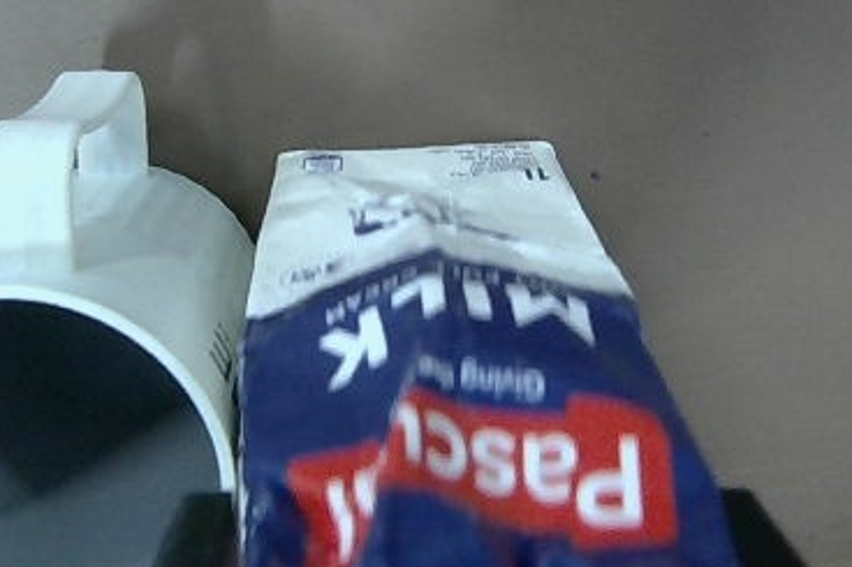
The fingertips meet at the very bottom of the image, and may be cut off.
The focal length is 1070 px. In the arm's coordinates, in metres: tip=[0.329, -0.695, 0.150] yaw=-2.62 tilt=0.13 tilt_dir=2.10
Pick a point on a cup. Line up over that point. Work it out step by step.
Cup: pixel (17, 433)
Going straight down, the gripper lands at: (428, 254)
Error right in the image ≈ -0.102 m
Error up in the image ≈ -0.028 m
Image right, in the arm's axes = (cos(yaw), sin(yaw)) = (cos(-2.62), sin(-2.62)) = (-0.867, -0.498)
Image up, in the arm's axes = (-sin(yaw), cos(yaw)) = (0.498, -0.867)
Move = error right × image right + error up × image up = -0.102 × (-0.867, -0.498) + (-0.028) × (0.498, -0.867) = (0.074, 0.075) m
Target = tip + move = (0.329, -0.695) + (0.074, 0.075) = (0.403, -0.620) m
Distance to move = √(0.074² + 0.075²) = 0.105 m
Already lined up (within 0.02 m)? 0.105 ≥ 0.02, so no
